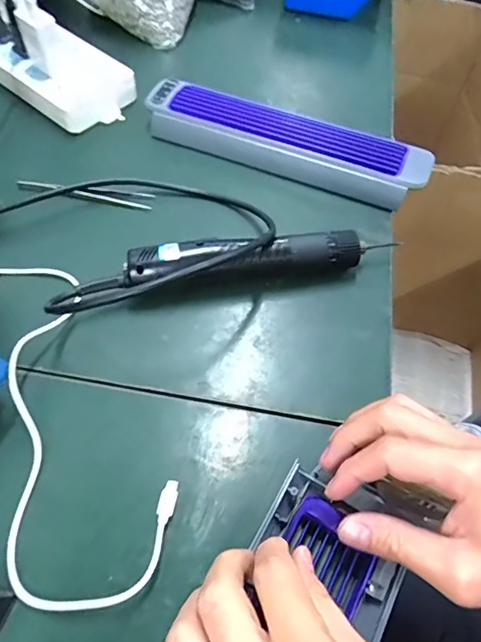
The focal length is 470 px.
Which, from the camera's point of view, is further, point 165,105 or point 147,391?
point 165,105

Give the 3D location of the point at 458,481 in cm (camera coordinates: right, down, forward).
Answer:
(11.3, 8.3, 24.4)

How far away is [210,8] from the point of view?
66.7cm

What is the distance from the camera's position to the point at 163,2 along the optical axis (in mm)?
582

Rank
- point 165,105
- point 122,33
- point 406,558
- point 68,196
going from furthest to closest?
point 122,33 > point 165,105 > point 68,196 > point 406,558

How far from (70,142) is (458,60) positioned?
1.140 metres

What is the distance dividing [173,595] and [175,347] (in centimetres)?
17.7

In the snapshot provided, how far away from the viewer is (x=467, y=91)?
4.150ft

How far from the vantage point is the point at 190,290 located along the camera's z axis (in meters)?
0.397

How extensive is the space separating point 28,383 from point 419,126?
1.438 meters

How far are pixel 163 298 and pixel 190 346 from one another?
0.046 metres

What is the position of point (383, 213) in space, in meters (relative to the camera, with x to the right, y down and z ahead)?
(0.144, -0.108, 0.471)

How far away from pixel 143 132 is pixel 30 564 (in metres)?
0.425

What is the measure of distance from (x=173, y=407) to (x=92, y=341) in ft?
0.279

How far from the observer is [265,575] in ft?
0.709

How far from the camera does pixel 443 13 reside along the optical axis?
115.1 cm

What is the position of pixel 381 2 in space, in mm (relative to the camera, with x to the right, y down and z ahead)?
(200, -452, 668)

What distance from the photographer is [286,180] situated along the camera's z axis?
48.9cm

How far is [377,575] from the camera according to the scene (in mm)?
275

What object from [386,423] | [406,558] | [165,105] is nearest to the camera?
[406,558]

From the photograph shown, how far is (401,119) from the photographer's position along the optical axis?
1.437 m

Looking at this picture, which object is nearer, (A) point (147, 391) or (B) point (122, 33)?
(A) point (147, 391)
